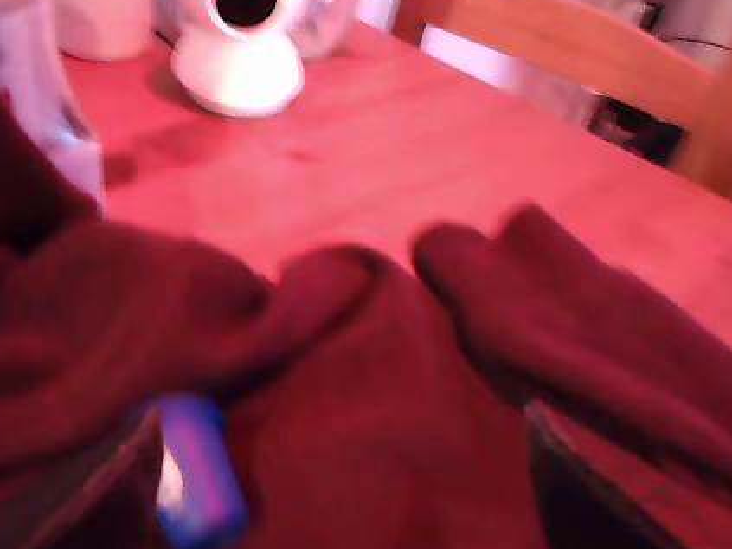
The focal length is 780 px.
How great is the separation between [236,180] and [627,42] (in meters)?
0.408

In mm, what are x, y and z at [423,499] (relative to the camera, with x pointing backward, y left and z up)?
(-270, -19, -76)

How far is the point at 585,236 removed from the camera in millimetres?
445

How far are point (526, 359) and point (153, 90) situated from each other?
32.4 cm

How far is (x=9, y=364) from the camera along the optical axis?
10.64 inches

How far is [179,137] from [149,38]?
0.433 feet

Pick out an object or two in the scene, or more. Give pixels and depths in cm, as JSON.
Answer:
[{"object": "capsule", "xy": [198, 473], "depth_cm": 23.9}, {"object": "table", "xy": [443, 149], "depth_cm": 50.6}]

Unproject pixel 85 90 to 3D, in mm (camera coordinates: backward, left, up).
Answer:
(-492, 181, 119)

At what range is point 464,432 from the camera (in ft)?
0.962

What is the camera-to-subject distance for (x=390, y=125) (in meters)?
0.522

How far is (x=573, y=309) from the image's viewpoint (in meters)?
0.339

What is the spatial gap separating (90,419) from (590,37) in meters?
0.594

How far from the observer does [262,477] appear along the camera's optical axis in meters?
0.266

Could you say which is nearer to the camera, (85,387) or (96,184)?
(85,387)

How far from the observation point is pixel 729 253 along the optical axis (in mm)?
455

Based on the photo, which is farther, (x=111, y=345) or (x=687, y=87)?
(x=687, y=87)

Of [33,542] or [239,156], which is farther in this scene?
[239,156]

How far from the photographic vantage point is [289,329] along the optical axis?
11.89 inches
